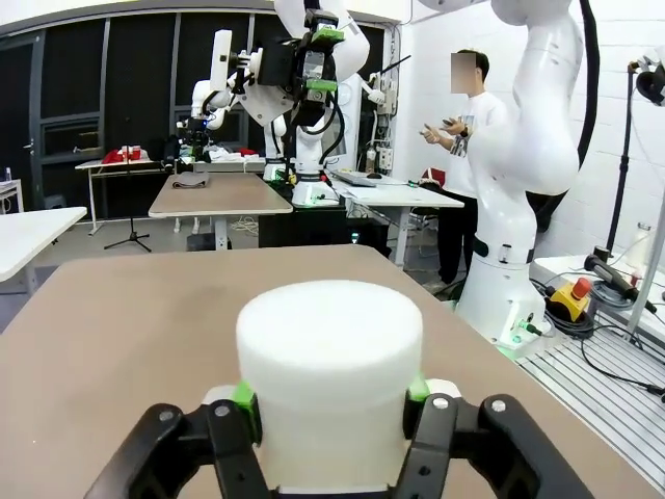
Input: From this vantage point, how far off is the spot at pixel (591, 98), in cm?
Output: It's roughly 49 cm from the lens.
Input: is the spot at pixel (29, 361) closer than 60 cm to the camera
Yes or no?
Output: yes
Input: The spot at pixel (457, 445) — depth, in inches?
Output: Depth: 4 in.
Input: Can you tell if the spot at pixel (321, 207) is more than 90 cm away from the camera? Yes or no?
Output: yes
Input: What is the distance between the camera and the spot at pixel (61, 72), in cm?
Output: Looks like 318 cm.
